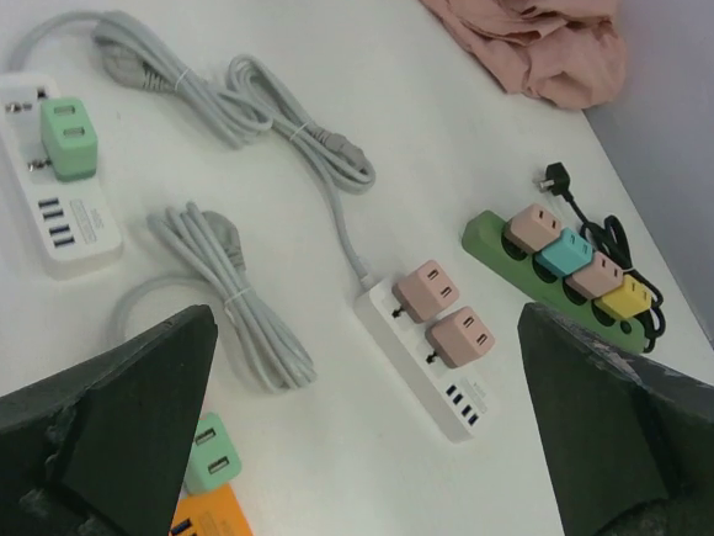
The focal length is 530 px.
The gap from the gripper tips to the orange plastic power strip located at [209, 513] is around 0.259 m.
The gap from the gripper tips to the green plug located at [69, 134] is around 0.292 m.
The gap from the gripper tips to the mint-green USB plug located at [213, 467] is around 0.210 m.
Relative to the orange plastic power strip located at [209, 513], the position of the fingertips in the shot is higher.
